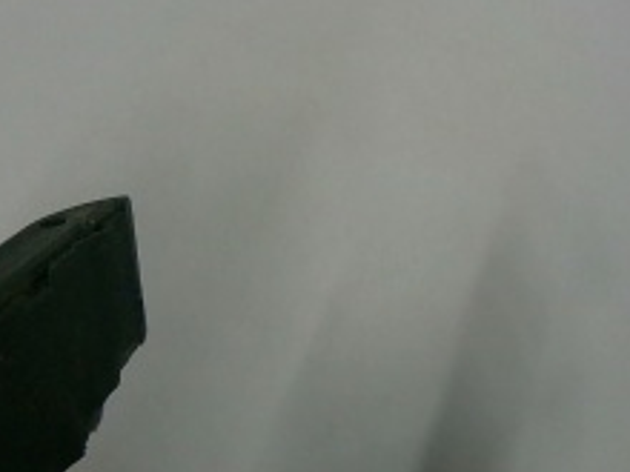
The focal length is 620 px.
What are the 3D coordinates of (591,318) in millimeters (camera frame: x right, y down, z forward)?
(71, 21, 154)

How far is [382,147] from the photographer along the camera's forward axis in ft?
0.567

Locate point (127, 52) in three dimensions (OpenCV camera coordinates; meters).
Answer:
(-0.053, -0.053, 0.183)

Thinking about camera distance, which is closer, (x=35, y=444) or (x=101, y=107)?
(x=35, y=444)

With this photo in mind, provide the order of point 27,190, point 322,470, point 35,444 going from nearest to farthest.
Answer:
1. point 35,444
2. point 322,470
3. point 27,190

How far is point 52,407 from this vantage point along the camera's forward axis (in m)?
0.075

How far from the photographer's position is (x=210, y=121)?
0.175 m

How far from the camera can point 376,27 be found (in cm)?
19.1

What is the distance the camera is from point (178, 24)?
0.188 m

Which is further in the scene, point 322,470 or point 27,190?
point 27,190

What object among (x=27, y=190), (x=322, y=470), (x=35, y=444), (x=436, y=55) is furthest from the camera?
(x=436, y=55)

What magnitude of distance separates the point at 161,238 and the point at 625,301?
0.394ft

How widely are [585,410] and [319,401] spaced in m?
0.064

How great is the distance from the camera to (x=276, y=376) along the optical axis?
0.147m

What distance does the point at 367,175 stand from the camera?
0.554 feet

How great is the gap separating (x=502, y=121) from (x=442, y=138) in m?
0.020

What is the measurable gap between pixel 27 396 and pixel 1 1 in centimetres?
15.9

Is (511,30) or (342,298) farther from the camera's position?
(511,30)

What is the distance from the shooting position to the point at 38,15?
18.8 cm

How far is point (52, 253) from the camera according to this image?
77mm

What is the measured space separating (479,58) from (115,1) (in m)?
0.112

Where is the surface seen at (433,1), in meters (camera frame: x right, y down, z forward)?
(0.039, -0.077, 0.196)
